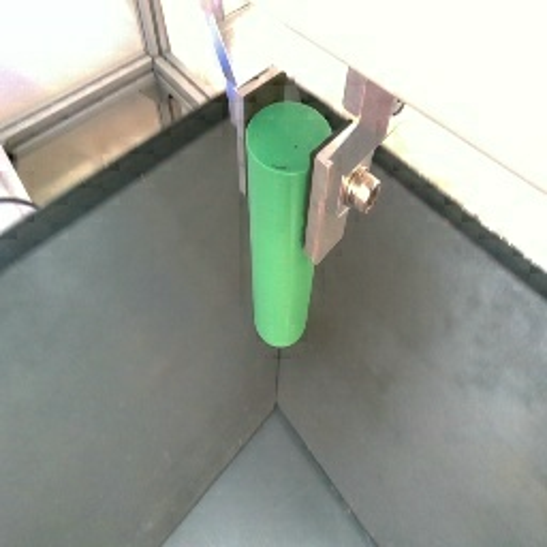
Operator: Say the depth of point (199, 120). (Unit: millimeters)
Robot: That's 310 mm.
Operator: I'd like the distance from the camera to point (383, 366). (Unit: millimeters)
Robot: Its depth is about 287 mm.
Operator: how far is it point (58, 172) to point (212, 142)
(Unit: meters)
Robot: The distance is about 0.62 m.
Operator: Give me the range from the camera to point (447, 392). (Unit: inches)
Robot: Roughly 10 in from the viewpoint.
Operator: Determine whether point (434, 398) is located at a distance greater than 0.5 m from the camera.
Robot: no
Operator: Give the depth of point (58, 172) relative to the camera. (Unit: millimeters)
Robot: It's about 743 mm away.
